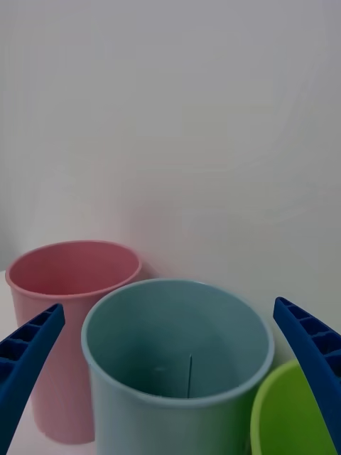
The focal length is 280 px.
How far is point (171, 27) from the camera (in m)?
0.304
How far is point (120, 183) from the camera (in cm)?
41.8
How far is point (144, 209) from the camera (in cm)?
39.3
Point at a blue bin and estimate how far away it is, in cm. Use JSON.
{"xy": [177, 355], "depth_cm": 34.2}
